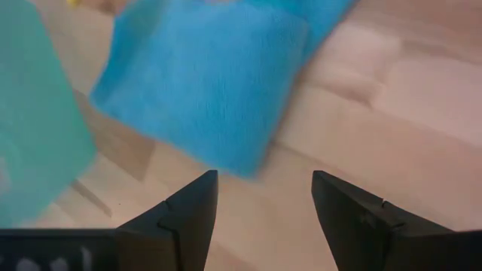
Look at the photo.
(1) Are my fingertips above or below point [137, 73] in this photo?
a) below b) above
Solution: a)
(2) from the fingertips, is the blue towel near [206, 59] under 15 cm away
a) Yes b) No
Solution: a)
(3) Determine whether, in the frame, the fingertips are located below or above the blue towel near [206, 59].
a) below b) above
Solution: a)
